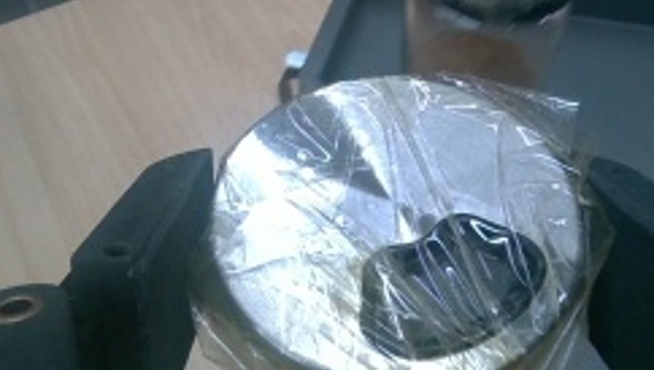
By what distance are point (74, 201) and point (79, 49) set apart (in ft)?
0.636

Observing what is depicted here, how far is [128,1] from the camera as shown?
61.3 centimetres

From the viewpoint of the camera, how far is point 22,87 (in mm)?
534

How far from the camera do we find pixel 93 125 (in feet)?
1.633

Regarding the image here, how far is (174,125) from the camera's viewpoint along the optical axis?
1.616 feet

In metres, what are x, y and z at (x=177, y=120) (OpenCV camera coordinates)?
(-0.126, -0.055, 0.496)

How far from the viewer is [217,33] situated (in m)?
0.569

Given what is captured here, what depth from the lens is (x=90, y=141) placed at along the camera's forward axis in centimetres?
48.5

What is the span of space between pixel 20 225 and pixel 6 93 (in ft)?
0.539

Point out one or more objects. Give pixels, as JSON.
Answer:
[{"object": "silver lid", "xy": [395, 233]}]

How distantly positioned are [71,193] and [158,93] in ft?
0.395

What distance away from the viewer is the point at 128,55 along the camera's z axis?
55.6 cm

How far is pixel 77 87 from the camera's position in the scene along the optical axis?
1.738 feet

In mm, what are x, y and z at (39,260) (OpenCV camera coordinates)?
(-201, 53, 414)
